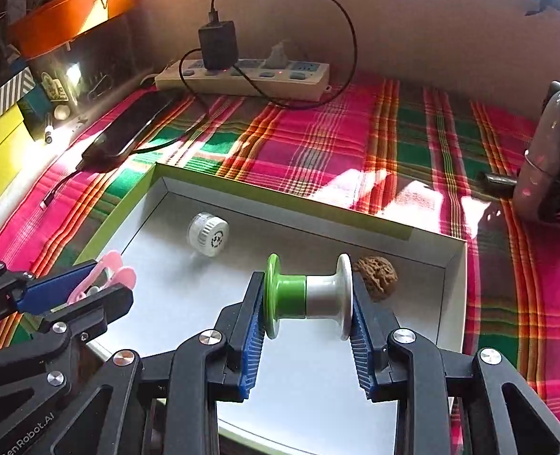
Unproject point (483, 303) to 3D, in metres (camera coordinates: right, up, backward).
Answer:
(0.142, -0.057, -0.165)

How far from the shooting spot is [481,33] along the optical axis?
0.859 feet

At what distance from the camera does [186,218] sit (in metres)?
0.23

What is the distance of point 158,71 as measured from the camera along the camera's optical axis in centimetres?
48.2

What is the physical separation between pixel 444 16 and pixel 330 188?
1.011 feet

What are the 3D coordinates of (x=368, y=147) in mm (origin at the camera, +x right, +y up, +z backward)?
(87, 79, -273)

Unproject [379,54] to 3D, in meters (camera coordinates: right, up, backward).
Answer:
(0.143, 0.252, -0.355)

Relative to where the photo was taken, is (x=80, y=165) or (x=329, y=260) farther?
(x=80, y=165)

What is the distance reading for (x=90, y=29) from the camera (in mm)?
307

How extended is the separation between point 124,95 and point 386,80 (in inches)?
16.98

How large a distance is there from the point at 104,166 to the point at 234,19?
309 millimetres

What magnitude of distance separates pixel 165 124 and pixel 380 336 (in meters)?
0.34

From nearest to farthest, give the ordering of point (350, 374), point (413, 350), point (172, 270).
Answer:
point (413, 350) < point (350, 374) < point (172, 270)

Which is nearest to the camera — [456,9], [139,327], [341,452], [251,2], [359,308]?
[359,308]

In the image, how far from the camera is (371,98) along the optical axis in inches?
13.18

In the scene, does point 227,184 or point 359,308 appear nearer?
point 359,308

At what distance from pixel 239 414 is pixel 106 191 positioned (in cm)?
24.0

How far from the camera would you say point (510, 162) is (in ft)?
0.83

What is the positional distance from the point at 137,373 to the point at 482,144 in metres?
0.37

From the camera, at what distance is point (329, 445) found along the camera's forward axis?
126 millimetres

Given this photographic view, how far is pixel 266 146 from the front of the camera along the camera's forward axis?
0.904 ft

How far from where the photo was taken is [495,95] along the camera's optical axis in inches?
12.59

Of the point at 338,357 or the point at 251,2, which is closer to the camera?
the point at 338,357
